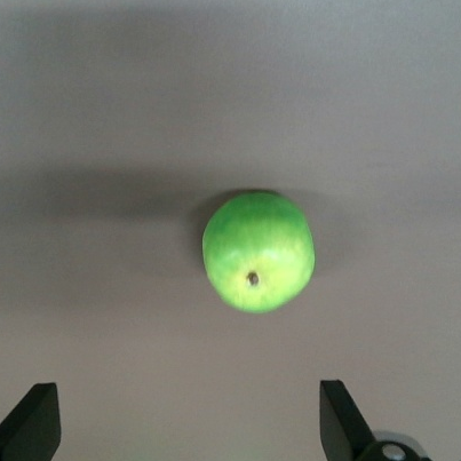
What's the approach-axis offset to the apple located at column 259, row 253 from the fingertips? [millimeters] 129
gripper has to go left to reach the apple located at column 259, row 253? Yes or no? No
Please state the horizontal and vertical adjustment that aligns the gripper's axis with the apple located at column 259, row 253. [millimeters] 38 to the right, then 29 up
